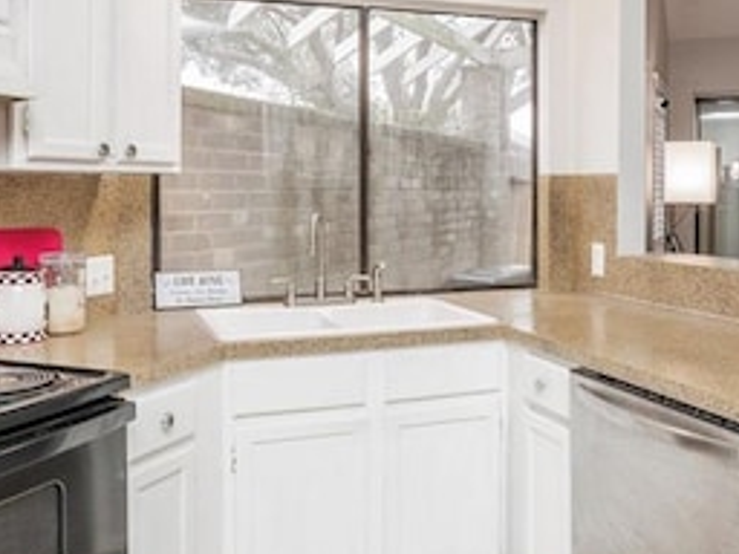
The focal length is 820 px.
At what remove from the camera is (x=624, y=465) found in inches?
72.5

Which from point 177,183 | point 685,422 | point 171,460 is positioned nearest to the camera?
point 685,422

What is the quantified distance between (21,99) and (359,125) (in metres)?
1.38

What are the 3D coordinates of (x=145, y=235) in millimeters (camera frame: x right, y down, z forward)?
(-722, -147, 2685)

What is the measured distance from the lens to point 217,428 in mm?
2157

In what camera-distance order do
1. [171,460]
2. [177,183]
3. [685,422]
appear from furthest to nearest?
[177,183] > [171,460] > [685,422]

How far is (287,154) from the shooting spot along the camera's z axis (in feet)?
9.61

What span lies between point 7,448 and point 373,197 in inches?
71.1

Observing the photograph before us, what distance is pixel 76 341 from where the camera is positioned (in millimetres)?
2186

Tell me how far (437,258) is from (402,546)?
1.16m

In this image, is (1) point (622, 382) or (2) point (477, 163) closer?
(1) point (622, 382)

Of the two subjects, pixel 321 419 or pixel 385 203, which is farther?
pixel 385 203

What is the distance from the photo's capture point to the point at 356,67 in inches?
118

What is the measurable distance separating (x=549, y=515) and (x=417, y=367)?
0.52 meters

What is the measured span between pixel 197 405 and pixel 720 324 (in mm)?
1505

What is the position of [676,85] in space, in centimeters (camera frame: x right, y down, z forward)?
(245, -153, 626)

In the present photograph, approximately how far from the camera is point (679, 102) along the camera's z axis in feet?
20.5

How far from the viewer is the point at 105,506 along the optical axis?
5.58ft

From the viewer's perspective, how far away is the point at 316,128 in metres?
2.96

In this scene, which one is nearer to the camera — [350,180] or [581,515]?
[581,515]

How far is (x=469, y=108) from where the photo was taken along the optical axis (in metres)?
3.20

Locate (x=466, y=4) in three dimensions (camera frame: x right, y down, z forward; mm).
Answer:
(373, -1045, 3005)

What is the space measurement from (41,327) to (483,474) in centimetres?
128
